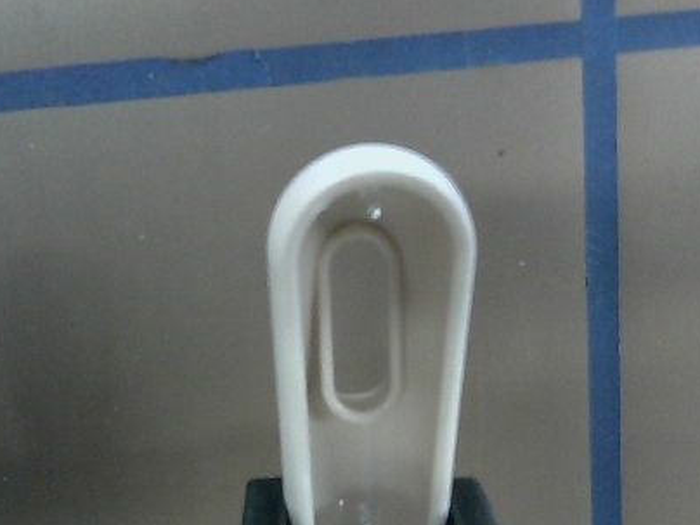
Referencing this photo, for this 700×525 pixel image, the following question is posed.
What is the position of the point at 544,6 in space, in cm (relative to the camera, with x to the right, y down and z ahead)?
(5.2, -6.9, 22.7)

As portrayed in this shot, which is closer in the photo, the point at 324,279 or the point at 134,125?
the point at 324,279

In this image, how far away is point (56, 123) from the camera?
0.214 meters

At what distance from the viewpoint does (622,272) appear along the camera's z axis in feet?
0.795

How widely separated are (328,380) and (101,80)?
0.382 feet

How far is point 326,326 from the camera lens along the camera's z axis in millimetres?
139

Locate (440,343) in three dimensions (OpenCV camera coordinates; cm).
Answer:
(1.5, 1.4, 13.6)

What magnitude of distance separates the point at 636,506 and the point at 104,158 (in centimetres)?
19.2

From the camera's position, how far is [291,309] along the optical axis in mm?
127

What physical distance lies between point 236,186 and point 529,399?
0.353ft

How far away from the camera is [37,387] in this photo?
22.4cm

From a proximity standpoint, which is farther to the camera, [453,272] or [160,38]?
[160,38]

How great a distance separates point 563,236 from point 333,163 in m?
0.131

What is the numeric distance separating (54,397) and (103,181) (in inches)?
2.50

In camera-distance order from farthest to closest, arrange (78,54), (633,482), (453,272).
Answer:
(633,482) → (78,54) → (453,272)

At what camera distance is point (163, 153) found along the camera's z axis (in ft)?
0.718

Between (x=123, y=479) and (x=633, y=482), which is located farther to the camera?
(x=633, y=482)

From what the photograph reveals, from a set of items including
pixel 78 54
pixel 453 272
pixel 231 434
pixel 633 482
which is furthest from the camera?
pixel 633 482

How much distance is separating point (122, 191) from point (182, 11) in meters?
0.050

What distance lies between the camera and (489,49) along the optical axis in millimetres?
226

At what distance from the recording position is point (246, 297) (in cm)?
22.8

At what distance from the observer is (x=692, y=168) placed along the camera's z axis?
0.788ft

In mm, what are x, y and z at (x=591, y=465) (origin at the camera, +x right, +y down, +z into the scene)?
(75, 63, 251)
